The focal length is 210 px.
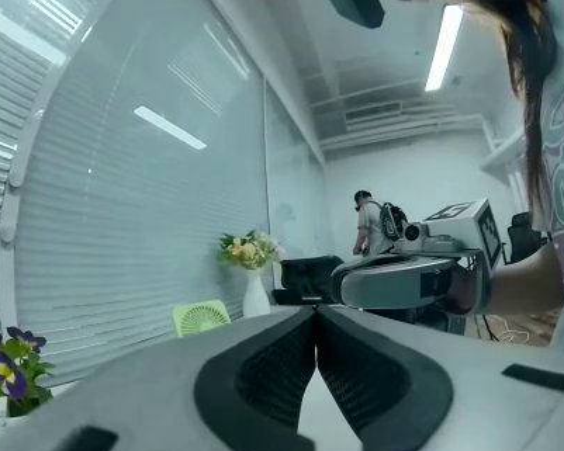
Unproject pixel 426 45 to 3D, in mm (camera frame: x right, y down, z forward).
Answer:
(1812, -2287, 1766)

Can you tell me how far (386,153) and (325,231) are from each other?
5.808 feet

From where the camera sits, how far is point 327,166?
3.508 metres

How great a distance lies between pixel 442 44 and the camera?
125.2 centimetres

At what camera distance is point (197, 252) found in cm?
73.7

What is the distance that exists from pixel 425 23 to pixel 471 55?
32.63 inches

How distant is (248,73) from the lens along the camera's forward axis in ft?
3.880

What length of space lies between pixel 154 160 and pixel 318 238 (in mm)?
1940

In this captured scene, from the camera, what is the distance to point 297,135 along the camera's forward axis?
6.930 feet

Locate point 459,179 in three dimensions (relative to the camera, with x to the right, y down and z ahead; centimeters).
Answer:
(280.2, -68.4, 264.8)

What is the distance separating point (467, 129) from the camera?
2625 mm

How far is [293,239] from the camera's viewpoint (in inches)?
62.43

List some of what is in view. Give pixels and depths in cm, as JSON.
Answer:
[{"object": "flower vase", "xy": [252, 264], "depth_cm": 75.1}]

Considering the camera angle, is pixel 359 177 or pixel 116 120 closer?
pixel 116 120

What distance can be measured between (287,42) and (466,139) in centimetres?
324.8

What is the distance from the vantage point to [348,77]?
2.507m

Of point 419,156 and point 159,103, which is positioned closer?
point 159,103
